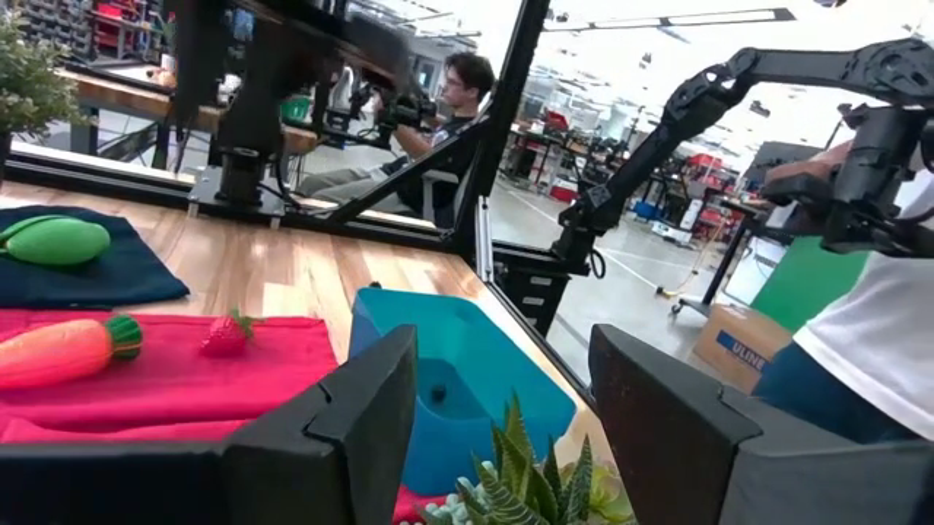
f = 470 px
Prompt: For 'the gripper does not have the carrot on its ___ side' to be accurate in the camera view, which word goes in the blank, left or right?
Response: Right

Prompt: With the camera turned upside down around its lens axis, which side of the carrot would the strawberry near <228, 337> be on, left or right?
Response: Left

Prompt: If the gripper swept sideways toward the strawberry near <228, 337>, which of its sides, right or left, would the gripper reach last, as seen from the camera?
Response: Left

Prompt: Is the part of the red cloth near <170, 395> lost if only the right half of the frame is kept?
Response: Yes

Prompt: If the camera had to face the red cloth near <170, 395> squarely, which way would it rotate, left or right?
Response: Left

